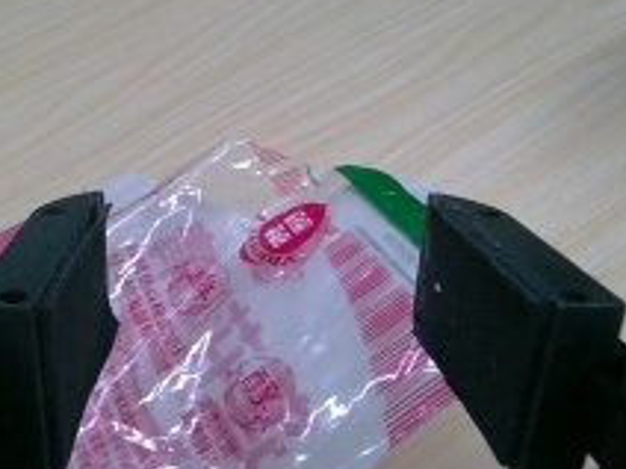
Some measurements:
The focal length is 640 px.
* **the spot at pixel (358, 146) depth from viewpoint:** 11.1 in
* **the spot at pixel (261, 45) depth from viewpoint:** 13.3 in
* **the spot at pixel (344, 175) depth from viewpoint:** 8.0 in
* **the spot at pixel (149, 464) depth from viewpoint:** 6.4 in
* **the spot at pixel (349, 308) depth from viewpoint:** 6.7 in
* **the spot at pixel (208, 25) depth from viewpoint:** 14.0 in
